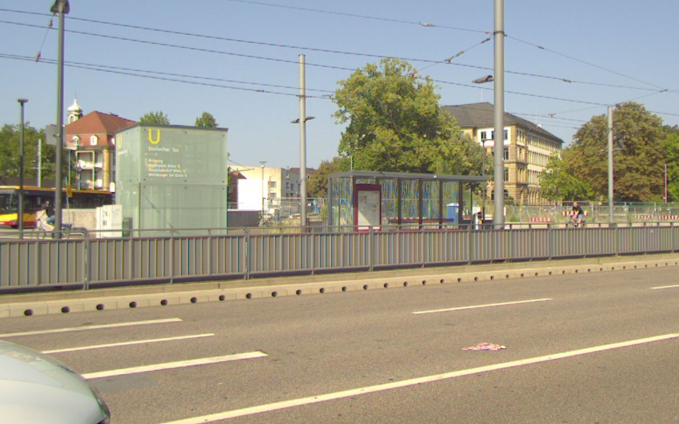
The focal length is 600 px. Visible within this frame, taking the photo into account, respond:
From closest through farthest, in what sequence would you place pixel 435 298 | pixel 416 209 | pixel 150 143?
pixel 435 298 < pixel 150 143 < pixel 416 209

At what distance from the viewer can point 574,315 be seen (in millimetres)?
8061

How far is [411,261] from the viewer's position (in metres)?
13.6

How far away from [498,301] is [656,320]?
2239mm

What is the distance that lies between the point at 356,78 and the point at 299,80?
187 feet

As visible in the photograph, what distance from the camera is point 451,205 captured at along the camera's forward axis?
28.5 meters

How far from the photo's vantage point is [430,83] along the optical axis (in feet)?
261

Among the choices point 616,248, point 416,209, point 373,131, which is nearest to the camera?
point 616,248

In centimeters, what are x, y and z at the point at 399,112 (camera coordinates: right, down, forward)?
(783, -1248, 7815)

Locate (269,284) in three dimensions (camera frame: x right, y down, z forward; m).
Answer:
(-1.29, 1.27, 10.90)

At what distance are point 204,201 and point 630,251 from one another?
14.9 meters

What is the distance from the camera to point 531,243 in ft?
50.8

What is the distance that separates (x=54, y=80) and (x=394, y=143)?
66329 millimetres

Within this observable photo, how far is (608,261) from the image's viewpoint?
53.6 feet

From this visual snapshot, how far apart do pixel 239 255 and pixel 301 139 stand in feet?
42.9

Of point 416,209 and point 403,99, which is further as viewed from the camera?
point 403,99

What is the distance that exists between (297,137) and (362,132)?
56.0 metres

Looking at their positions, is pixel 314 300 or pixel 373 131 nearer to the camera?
pixel 314 300

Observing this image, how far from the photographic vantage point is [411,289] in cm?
1094

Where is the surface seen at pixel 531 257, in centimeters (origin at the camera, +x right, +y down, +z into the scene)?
(491, 113, 1539)

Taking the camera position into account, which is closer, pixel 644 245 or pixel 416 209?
pixel 644 245

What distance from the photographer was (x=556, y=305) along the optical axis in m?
8.87

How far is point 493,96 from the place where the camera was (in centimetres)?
1500
